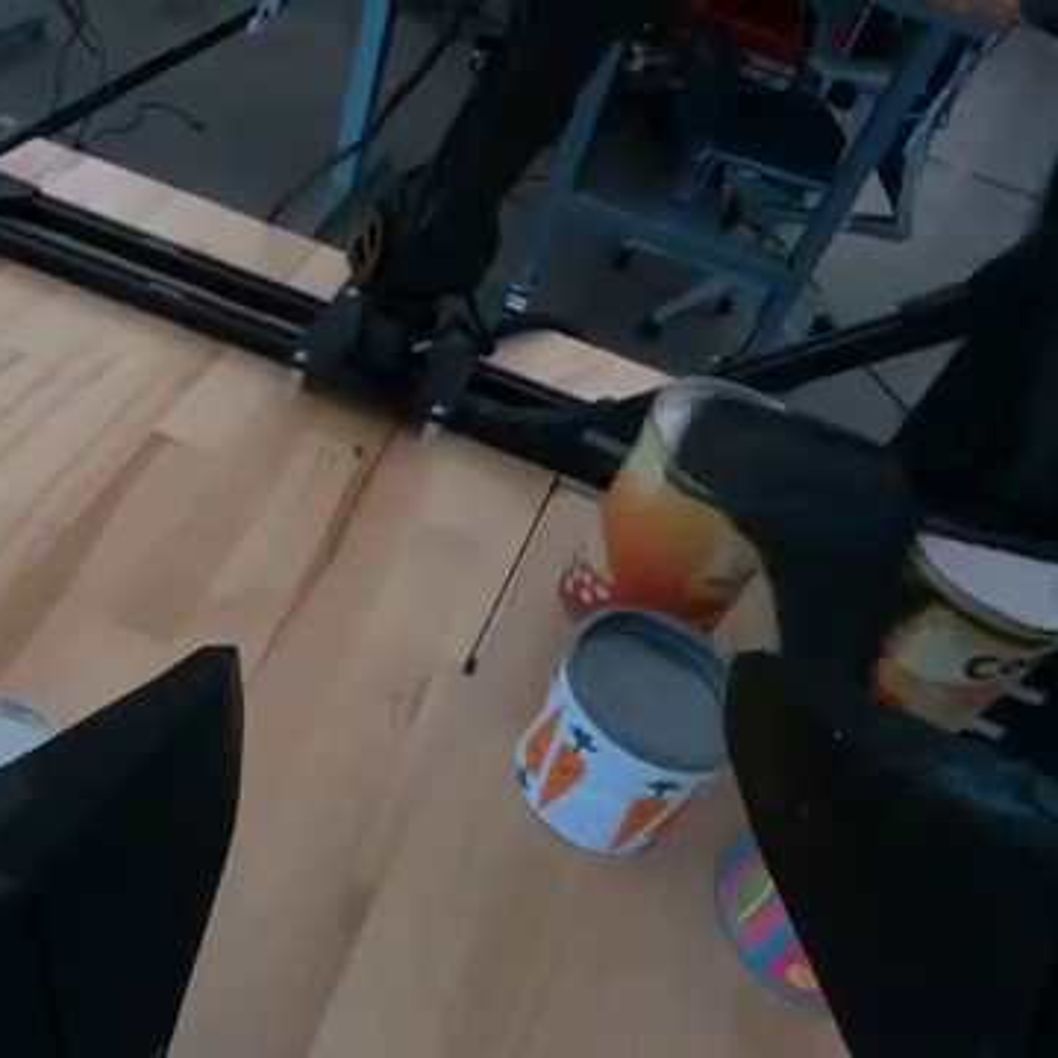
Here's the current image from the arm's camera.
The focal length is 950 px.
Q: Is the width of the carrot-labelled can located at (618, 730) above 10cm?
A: No.
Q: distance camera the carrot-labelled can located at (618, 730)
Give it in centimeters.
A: About 29.8cm.
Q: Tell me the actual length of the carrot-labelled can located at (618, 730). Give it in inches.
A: About 3.3in.
